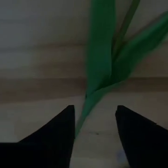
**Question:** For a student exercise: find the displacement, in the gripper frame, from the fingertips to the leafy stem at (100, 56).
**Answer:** Right by 2 millimetres, up by 37 millimetres, forward by 12 millimetres.

